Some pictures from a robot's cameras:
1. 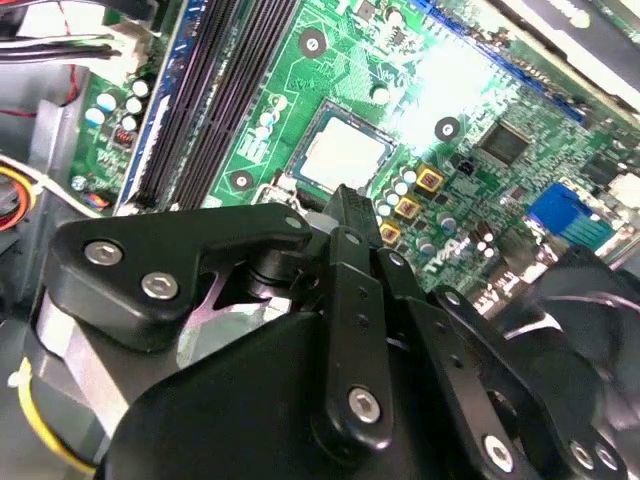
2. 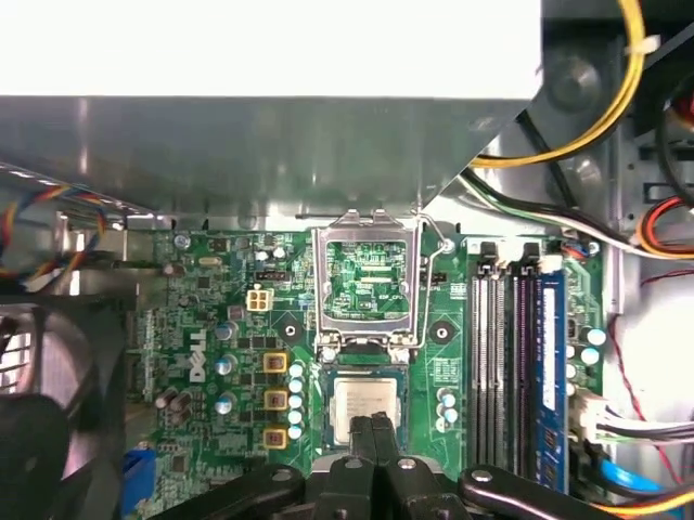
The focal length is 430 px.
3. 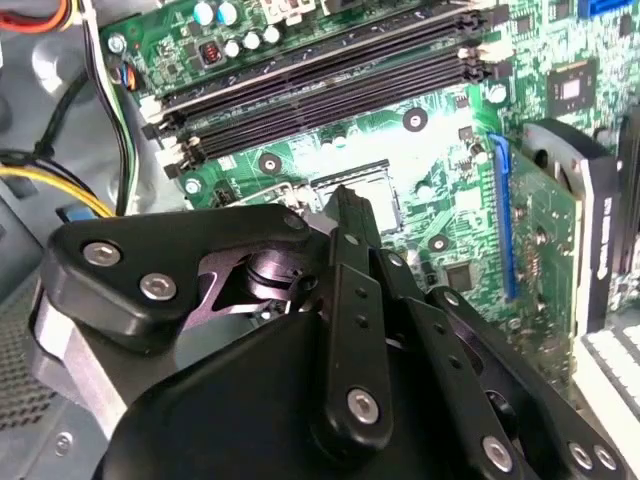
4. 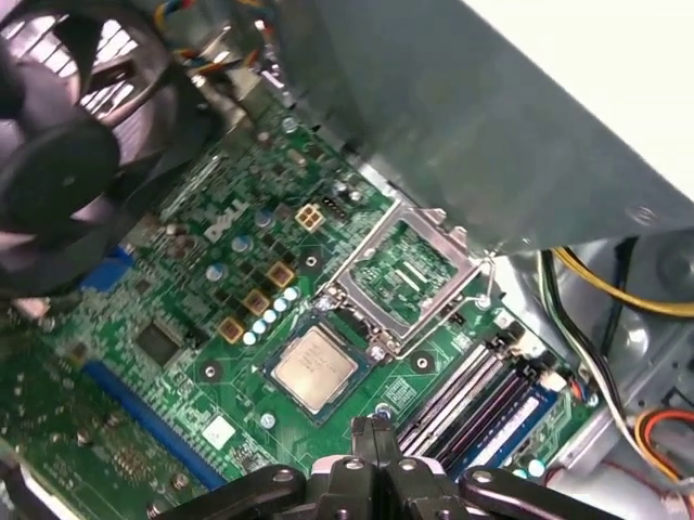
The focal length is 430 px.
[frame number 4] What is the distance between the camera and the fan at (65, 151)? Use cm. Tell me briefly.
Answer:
11.4 centimeters or so.
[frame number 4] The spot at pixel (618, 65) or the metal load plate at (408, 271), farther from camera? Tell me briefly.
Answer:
Looks like the metal load plate at (408, 271).
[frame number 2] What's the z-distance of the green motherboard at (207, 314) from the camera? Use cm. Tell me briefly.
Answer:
Roughly 21.5 centimeters from the viewpoint.
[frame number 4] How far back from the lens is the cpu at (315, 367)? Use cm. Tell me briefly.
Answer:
21.0 centimeters.
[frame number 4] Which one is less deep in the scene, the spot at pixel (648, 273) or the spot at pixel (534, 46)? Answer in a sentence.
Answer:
The spot at pixel (534, 46) is nearer.
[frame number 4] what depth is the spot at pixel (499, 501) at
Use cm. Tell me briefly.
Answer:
Close to 9.9 centimeters.
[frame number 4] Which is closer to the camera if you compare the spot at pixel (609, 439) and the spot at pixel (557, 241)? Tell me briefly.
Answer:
The spot at pixel (557, 241).
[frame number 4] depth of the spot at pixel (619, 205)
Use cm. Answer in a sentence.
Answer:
It's roughly 9.1 centimeters from the lens.
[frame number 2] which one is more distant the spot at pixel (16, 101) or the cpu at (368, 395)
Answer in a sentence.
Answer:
That would be the cpu at (368, 395).
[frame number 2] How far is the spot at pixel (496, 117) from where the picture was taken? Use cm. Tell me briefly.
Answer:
Around 8.3 centimeters.
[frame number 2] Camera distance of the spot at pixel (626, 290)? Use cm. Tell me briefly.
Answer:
Approximately 21.7 centimeters.
